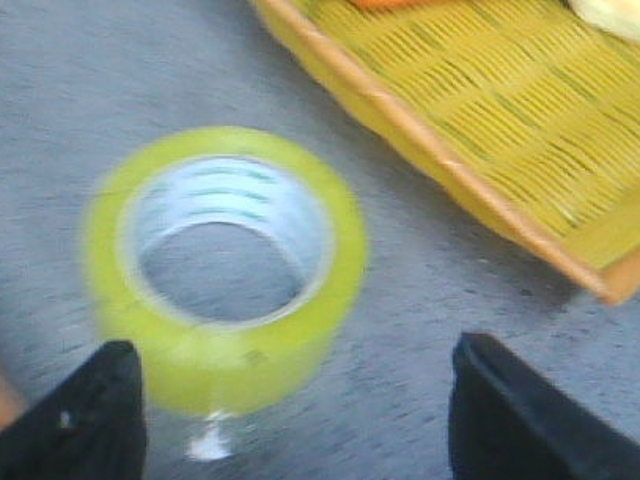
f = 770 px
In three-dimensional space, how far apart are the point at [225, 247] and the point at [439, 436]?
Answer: About 12.5 cm.
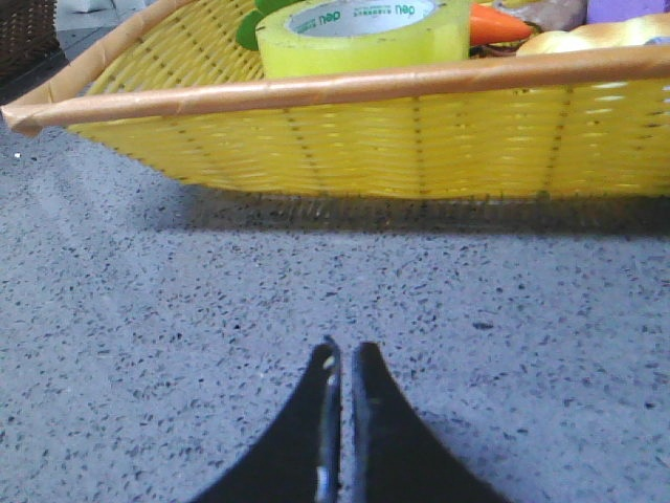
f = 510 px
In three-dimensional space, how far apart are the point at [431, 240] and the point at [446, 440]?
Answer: About 8.6 cm.
